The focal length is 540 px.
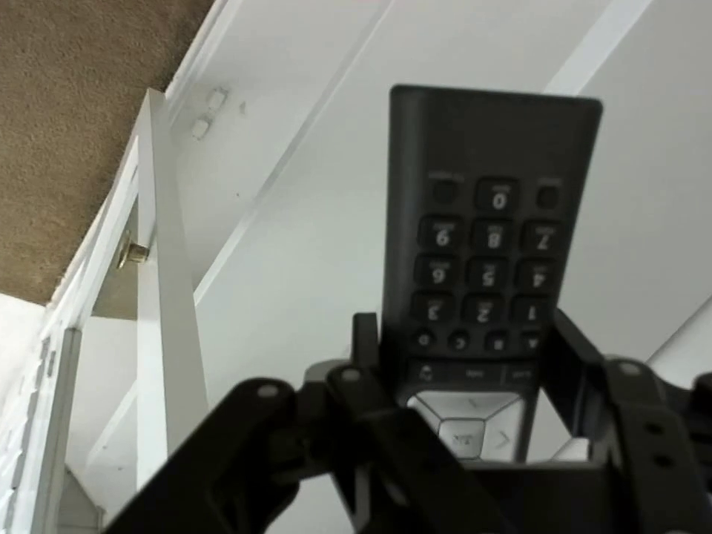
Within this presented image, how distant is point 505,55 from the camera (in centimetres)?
57.2

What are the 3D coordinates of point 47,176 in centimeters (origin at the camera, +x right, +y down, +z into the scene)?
(-57.3, -16.7, 101.5)

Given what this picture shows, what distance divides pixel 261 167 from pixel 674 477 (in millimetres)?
983

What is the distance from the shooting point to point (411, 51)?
1.755 ft

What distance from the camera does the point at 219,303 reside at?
63.2cm

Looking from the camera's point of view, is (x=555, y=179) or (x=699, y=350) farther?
(x=699, y=350)

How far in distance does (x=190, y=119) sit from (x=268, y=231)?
1.421 ft

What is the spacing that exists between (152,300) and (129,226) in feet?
1.882

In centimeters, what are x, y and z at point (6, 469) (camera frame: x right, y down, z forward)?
(-57.1, 33.2, 89.0)

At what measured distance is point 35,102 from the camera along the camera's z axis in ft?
3.097

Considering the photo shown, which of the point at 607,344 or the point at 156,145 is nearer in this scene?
the point at 607,344

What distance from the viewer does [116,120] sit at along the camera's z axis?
1.005 m

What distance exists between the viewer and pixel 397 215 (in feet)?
0.427

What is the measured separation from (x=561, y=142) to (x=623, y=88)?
22.2 centimetres

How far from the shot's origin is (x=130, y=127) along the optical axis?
1.019 m

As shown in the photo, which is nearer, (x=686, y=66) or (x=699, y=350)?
(x=686, y=66)

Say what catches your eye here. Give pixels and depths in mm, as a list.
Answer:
- remote (476, 285): 132 mm

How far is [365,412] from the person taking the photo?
0.339ft
